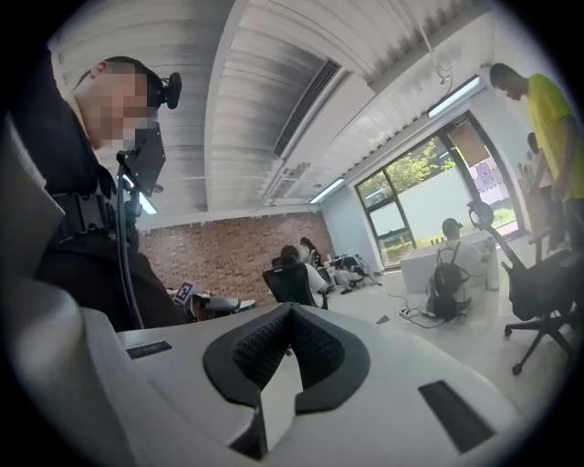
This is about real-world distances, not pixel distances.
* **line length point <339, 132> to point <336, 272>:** 508 centimeters
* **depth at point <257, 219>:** 606 centimeters
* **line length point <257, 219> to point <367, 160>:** 541 centimeters
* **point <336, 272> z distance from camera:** 547 centimeters
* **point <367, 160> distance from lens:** 479 centimeters
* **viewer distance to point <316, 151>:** 328 centimeters
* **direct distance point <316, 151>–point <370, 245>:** 472 centimeters
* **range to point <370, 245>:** 551 centimeters
